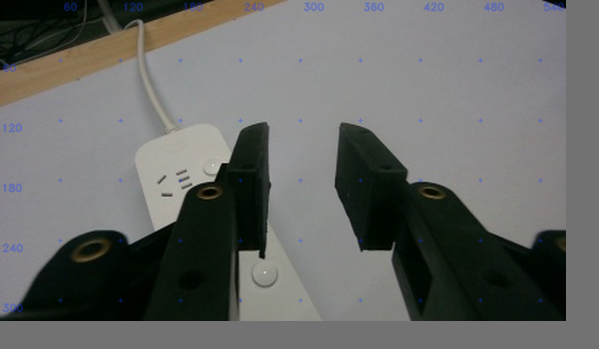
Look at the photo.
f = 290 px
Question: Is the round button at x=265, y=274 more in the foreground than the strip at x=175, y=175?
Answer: yes

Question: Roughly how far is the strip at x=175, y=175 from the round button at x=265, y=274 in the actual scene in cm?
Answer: about 9.4 centimetres

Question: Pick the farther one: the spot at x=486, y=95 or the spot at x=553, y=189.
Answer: the spot at x=486, y=95

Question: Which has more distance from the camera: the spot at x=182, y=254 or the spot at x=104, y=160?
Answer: the spot at x=104, y=160

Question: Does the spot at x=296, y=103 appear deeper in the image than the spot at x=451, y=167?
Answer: yes

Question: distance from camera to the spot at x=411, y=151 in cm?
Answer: about 26.4 centimetres

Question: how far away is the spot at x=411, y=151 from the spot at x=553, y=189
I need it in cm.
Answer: about 11.5 centimetres

